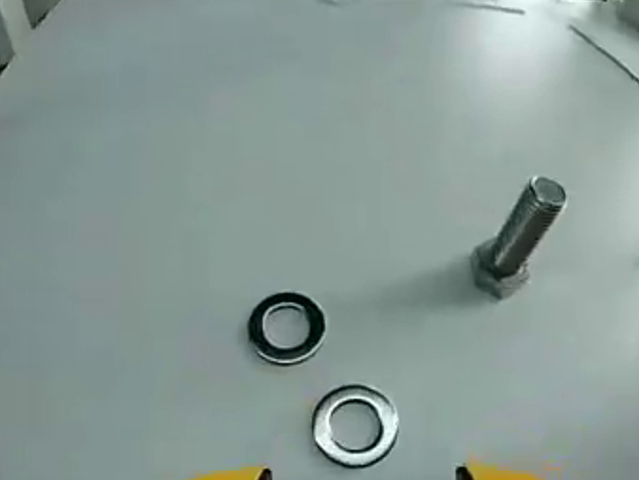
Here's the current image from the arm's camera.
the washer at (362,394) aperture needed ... 3.7 centimetres.
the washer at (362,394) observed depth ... 17.3 centimetres.
